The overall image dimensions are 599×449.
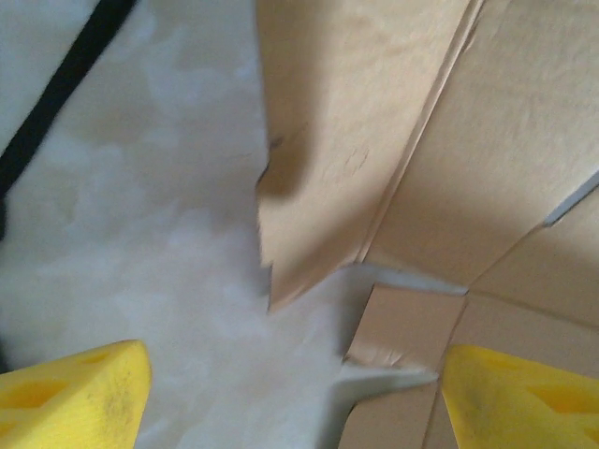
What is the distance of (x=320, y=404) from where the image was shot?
17.1 cm

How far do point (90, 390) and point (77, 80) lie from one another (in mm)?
130

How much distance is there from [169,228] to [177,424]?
0.270ft

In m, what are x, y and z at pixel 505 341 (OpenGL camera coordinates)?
(0.104, -0.056, -0.179)

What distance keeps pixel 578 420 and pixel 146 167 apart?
0.509ft

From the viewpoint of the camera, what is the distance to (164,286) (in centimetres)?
15.4

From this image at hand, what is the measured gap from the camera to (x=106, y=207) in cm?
15.0

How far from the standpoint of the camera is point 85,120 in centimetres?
14.9

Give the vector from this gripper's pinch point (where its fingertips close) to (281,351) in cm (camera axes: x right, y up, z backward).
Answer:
(-0.6, -2.2, -7.3)

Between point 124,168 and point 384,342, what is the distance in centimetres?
14.3

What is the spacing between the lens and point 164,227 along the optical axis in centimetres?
15.5

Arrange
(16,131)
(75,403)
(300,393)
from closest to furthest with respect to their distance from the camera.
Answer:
(75,403) < (16,131) < (300,393)

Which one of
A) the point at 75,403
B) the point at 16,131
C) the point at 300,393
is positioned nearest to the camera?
the point at 75,403

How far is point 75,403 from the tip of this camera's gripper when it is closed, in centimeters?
4.9

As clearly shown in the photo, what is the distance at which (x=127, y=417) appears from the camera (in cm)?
8.4

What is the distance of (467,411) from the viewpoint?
0.082 meters

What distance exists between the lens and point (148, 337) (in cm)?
15.2

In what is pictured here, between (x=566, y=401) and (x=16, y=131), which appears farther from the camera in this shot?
(x=16, y=131)

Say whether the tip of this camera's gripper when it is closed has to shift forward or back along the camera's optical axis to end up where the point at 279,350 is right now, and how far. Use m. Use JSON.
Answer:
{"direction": "forward", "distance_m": 0.073}

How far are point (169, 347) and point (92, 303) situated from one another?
36mm

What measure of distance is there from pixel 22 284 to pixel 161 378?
0.213 ft

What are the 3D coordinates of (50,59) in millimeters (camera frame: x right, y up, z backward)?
(-97, 67, -146)

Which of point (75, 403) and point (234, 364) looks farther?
point (234, 364)

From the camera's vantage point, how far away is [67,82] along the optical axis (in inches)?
5.75

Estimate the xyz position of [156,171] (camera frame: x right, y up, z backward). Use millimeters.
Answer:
(-58, 24, -156)

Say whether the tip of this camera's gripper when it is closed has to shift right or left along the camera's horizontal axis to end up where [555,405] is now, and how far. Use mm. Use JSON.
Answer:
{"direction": "right", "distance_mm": 50}
